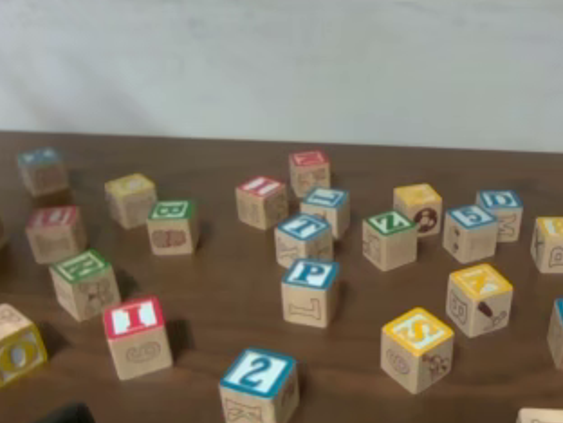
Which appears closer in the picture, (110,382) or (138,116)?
(110,382)

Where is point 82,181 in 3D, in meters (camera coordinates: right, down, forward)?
(-0.178, -0.026, 0.578)

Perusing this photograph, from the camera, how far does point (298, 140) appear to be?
0.63m

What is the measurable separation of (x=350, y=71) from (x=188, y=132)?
0.615 ft

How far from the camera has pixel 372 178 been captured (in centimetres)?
54.5

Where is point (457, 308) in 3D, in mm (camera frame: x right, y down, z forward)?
(107, 59, 343)

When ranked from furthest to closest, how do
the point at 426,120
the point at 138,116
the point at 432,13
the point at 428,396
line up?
1. the point at 138,116
2. the point at 426,120
3. the point at 432,13
4. the point at 428,396

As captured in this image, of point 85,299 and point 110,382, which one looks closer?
point 110,382

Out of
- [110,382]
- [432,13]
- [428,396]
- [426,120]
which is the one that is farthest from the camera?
[426,120]

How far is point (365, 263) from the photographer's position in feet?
1.39

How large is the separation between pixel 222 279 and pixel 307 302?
3.37 inches

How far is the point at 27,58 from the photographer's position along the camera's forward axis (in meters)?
0.65

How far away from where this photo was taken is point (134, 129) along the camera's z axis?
2.178ft

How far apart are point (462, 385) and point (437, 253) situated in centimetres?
13.3

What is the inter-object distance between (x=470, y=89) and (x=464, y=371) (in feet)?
1.08

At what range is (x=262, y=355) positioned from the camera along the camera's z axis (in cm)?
30.5

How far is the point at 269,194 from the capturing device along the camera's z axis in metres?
0.46

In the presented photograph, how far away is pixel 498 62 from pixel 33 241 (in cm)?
42.3

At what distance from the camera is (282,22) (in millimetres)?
572

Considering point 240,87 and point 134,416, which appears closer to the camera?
point 134,416

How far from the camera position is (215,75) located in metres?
0.61

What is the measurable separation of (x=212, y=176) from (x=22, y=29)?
0.805 ft

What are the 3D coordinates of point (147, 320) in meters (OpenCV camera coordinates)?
(-0.072, 0.061, 0.339)
